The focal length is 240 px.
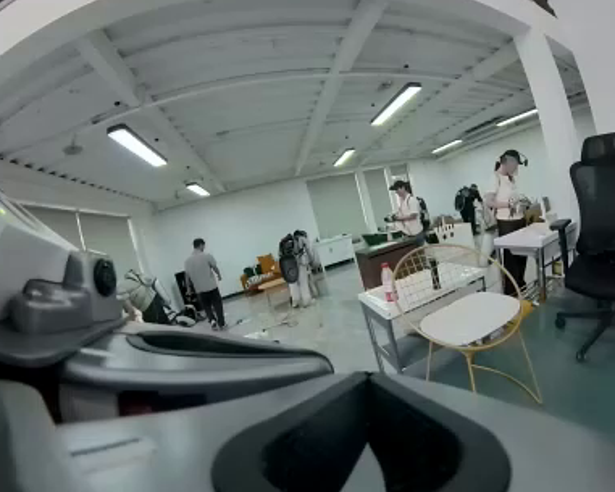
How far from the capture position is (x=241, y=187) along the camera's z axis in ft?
18.41

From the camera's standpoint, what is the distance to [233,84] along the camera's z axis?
2053mm

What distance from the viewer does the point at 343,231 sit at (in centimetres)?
540.5

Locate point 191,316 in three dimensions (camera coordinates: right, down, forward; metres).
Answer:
(-2.470, 1.442, 4.981)

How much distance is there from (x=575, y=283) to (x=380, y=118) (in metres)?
3.20

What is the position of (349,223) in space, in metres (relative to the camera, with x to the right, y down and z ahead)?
(0.925, -0.513, 5.377)

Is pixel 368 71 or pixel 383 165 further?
pixel 383 165

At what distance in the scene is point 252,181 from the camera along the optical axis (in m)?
5.59

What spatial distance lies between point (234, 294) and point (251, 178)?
8.894 ft

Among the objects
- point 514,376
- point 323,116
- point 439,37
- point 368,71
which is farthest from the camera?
point 323,116

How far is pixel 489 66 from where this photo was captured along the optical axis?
2.04 m

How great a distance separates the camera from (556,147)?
1.30 meters

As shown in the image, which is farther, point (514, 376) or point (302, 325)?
point (302, 325)

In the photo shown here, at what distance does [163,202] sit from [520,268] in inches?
272.46

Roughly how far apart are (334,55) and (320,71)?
0.868 ft

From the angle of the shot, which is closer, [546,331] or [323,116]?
[546,331]

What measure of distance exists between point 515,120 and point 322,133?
3.88 m

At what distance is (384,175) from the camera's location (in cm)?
510.7

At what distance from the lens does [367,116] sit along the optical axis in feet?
12.40

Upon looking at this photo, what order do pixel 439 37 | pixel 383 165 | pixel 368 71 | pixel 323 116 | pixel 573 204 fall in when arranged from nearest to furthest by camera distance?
pixel 573 204
pixel 439 37
pixel 368 71
pixel 323 116
pixel 383 165

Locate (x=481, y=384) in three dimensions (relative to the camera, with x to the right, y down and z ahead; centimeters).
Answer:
(81.9, 69.6, 88.2)

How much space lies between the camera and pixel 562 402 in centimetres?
53.3

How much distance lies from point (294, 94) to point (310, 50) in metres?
0.82
